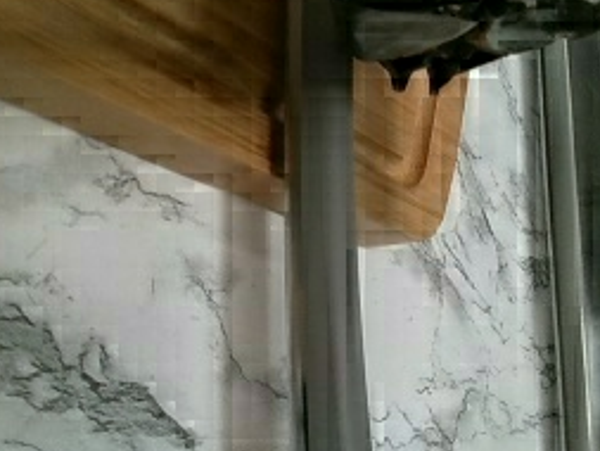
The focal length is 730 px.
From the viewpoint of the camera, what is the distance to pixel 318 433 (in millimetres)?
152

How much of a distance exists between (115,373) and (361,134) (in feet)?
0.31

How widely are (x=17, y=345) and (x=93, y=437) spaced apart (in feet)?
0.09

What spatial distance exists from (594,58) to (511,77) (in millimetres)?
37

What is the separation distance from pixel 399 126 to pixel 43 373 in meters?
0.12

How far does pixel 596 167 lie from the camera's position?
314 millimetres

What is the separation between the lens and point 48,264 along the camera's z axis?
0.15m

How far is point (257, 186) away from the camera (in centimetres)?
18.4

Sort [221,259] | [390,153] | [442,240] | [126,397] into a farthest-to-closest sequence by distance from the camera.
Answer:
1. [442,240]
2. [390,153]
3. [221,259]
4. [126,397]

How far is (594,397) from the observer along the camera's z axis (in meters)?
0.30

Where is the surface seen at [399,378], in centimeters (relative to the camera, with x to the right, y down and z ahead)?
(3.2, 4.9, 23.7)

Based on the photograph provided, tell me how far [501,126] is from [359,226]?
0.13 meters

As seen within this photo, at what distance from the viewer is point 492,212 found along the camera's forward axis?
297mm

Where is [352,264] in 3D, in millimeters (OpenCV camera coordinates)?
(12, 9, 166)

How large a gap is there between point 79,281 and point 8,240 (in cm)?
1.8

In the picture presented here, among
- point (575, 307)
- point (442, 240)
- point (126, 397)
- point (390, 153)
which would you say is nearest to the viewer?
point (126, 397)

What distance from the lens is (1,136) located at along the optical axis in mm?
148

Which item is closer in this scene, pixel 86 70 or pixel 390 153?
pixel 86 70

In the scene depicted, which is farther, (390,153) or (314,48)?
(390,153)

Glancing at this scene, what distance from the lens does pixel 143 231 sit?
0.17m

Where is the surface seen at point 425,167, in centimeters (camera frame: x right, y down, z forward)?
(3.9, -1.8, 22.6)

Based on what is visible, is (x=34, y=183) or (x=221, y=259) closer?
(x=34, y=183)

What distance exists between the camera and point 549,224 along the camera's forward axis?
0.33 meters
